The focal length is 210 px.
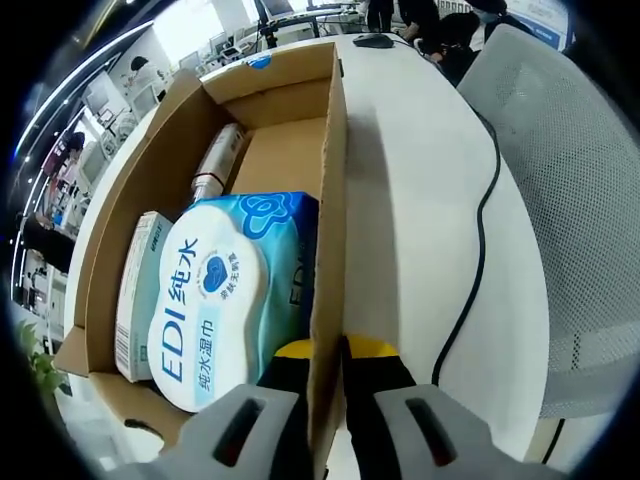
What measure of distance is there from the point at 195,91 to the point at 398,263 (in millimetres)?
254

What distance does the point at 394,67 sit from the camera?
0.849 feet

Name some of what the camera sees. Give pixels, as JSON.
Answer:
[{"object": "box wall", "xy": [330, 200]}]

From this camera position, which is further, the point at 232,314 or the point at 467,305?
the point at 467,305

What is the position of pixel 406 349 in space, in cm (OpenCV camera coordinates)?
(4.4, 6.3, 11.0)

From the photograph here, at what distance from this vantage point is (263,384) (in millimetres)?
60

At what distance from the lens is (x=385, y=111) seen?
20.0 centimetres

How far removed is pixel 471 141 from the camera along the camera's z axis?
168 millimetres

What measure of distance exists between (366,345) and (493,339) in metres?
0.095

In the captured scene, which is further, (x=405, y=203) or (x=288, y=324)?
(x=405, y=203)

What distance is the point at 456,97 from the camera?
0.206 meters

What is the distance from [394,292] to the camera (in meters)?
0.125

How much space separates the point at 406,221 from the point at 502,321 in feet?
0.336

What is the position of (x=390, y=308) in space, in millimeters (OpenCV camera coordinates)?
(36, 40, 122)

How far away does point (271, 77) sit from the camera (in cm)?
15.4

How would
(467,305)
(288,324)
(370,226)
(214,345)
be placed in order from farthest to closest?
(370,226) > (467,305) > (288,324) > (214,345)

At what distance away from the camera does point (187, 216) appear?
0.098 metres
